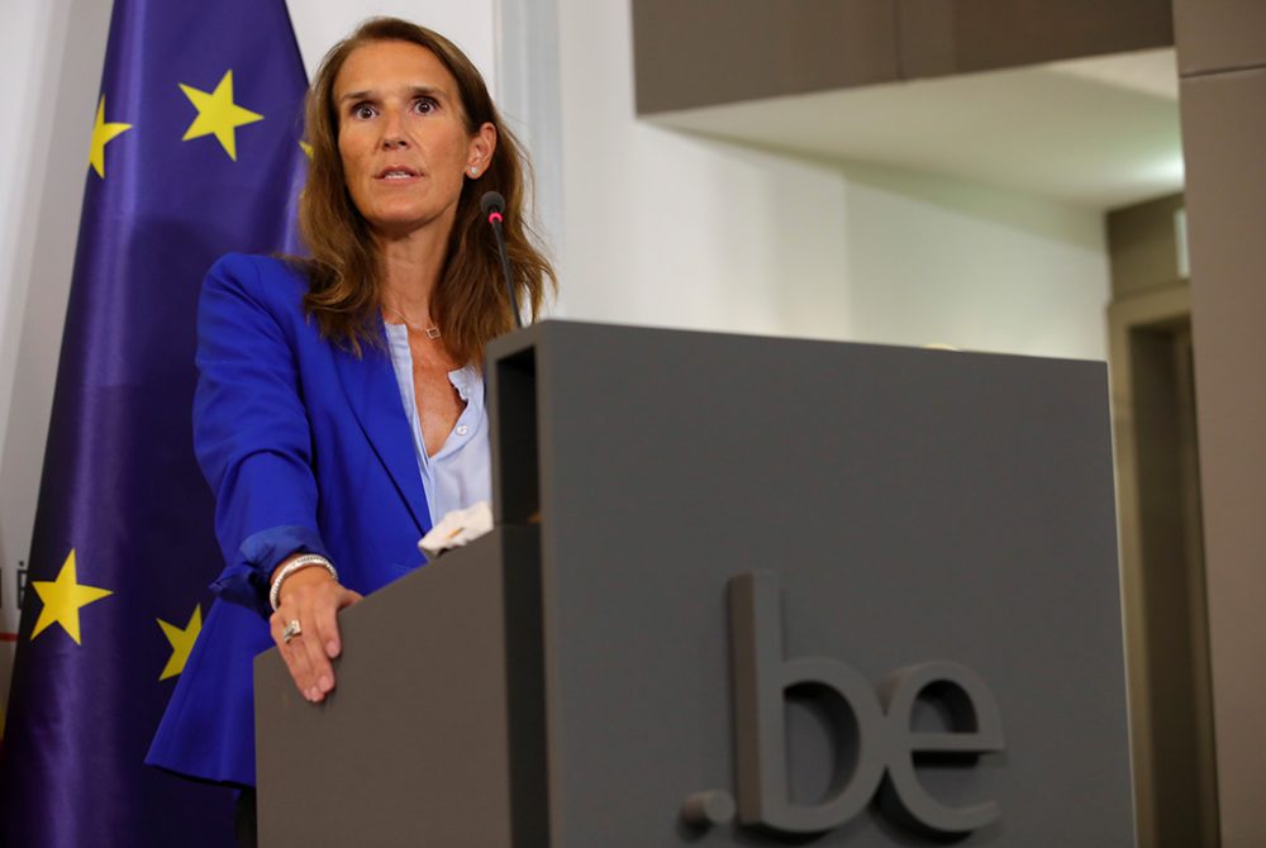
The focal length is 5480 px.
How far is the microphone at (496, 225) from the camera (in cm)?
525.1
